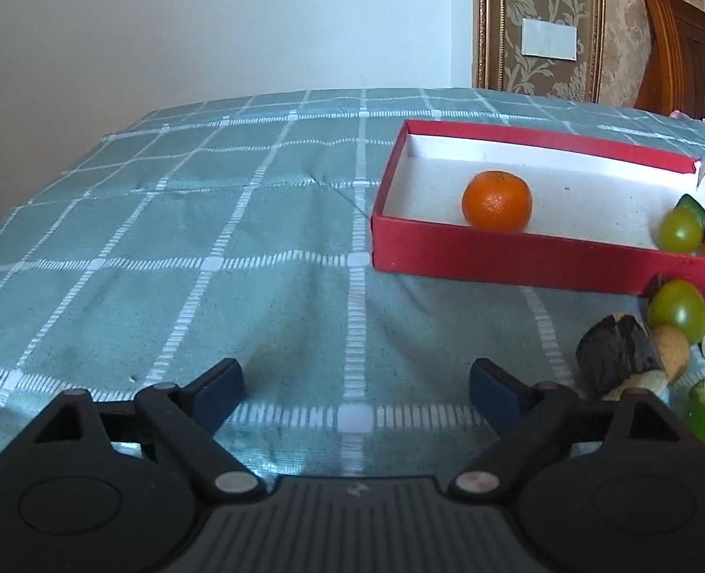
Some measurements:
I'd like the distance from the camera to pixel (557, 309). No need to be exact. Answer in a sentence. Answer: Seen from the camera, pixel (557, 309) lies at a depth of 0.19m.
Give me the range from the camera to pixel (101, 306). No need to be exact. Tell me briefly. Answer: The depth at pixel (101, 306) is 0.21m.
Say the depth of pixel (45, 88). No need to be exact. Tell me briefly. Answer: Measured from the camera, pixel (45, 88) is 0.63m away.
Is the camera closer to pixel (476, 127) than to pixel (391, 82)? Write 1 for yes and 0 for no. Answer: 1
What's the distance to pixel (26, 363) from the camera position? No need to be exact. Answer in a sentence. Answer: The distance between the camera and pixel (26, 363) comes out to 0.17m.
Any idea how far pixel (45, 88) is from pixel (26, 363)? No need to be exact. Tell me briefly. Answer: A string stretched from pixel (45, 88) to pixel (26, 363) would measure 0.82m.
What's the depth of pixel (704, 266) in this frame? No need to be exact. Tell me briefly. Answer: Along the camera's viewing axis, pixel (704, 266) is 0.17m out.
